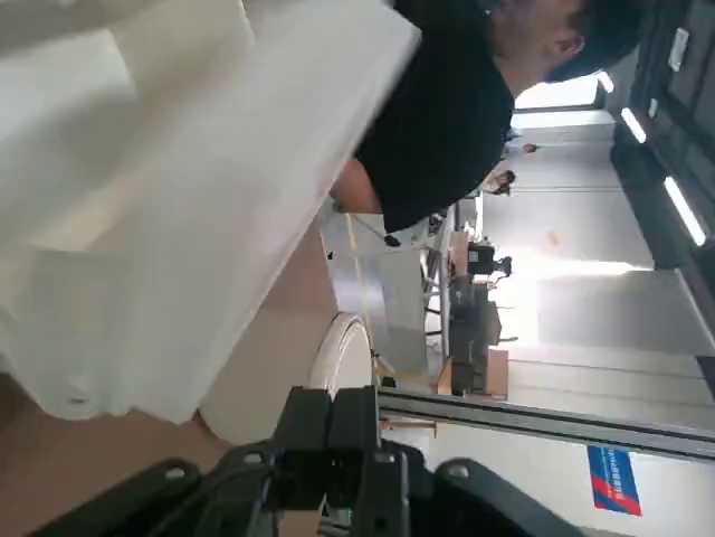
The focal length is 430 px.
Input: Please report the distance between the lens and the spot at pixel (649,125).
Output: 5.015 m.
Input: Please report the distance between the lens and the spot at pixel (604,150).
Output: 5.897 m.
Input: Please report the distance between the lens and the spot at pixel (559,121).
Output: 6.095 m.
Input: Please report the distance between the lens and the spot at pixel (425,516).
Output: 0.096 m.
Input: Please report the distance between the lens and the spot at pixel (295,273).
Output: 0.587 m.
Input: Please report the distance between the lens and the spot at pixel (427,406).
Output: 0.810 m.
